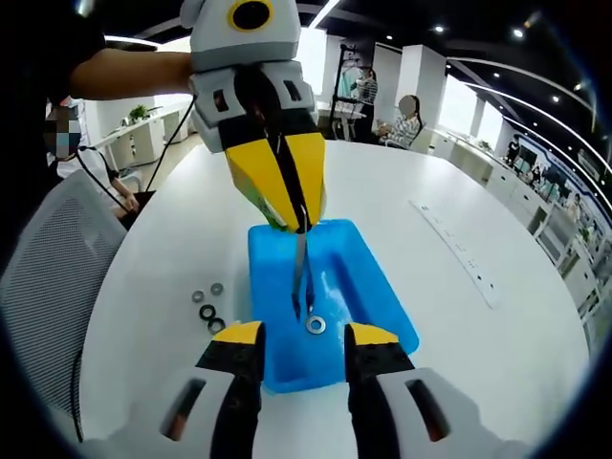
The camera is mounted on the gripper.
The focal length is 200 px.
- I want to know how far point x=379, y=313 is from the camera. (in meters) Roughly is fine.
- Approximately 0.18 m.
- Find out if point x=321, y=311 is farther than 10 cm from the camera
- Yes.
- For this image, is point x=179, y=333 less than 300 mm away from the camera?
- Yes.
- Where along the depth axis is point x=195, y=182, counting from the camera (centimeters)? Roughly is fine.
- It's 40 cm away.
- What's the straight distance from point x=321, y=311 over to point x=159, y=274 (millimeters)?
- That's roughly 210 mm.
